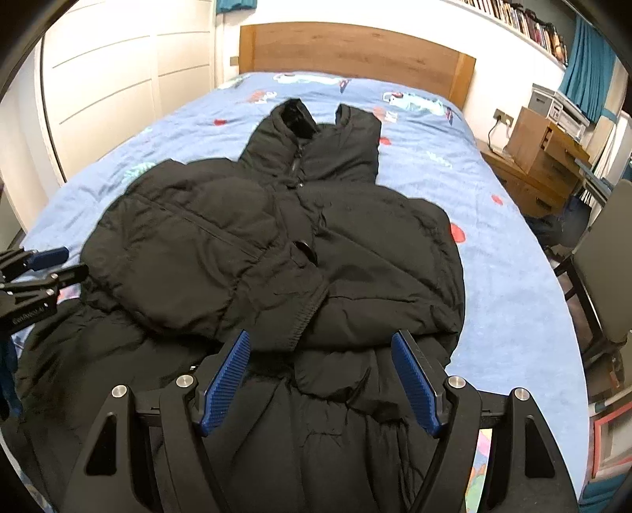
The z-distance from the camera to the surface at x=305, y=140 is 16.0 inches.
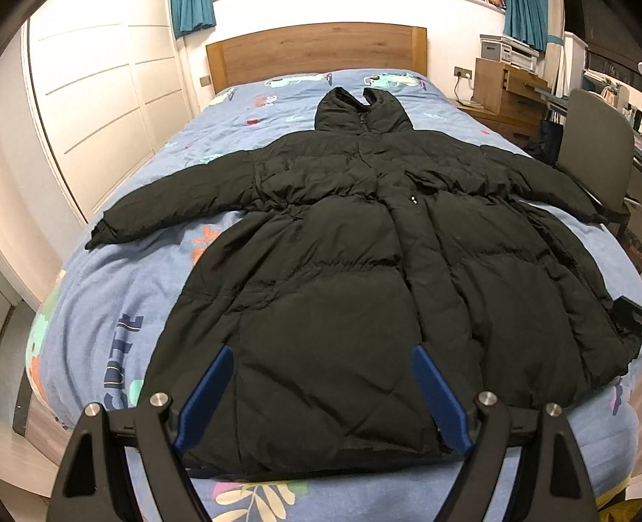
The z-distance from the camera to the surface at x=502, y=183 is 13.2 inches.
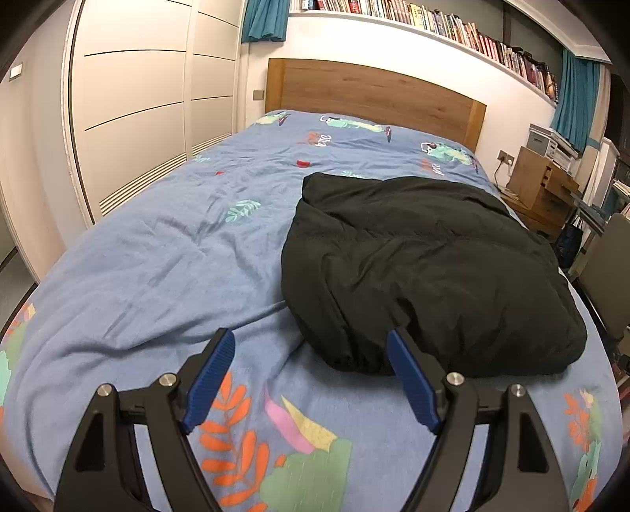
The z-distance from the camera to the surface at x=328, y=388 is 9.0 inches.
